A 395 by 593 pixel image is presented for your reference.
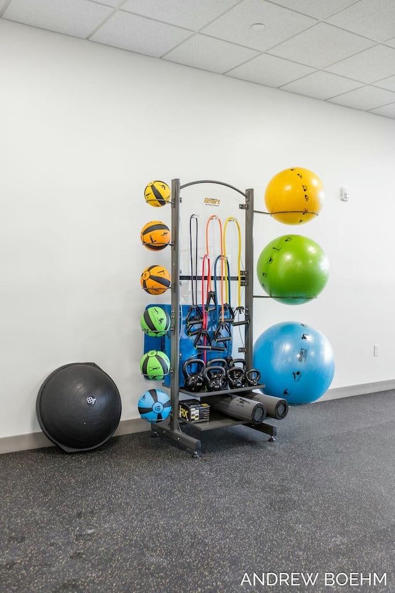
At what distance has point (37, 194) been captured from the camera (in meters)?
3.51

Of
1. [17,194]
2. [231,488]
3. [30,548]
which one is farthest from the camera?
[17,194]

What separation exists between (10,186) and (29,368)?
1.27 meters

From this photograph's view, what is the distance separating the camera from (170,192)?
356cm

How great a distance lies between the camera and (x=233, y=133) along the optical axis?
14.4ft

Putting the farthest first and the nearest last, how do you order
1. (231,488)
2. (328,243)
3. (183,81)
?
(328,243) > (183,81) > (231,488)

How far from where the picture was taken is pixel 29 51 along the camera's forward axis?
344 cm

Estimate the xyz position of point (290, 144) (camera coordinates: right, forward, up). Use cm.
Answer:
(90, 477, 147)

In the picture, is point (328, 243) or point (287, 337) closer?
point (287, 337)

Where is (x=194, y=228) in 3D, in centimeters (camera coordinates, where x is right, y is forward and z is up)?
(-3, 414, 57)

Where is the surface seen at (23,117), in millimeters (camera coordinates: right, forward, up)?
(-1218, 3441, 1253)

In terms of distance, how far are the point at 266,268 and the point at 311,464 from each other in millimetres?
1474

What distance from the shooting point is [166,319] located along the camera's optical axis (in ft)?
11.5

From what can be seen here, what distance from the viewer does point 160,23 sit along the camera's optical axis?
3.43m

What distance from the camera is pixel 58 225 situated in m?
3.59

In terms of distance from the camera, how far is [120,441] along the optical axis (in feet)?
11.9

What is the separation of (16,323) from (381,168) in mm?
4226

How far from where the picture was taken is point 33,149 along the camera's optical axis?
3.49 meters

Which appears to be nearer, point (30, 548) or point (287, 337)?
point (30, 548)

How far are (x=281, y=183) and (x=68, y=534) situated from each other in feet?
8.80

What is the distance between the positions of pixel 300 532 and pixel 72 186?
2.72 metres

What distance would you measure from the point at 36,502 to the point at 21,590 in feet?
2.52
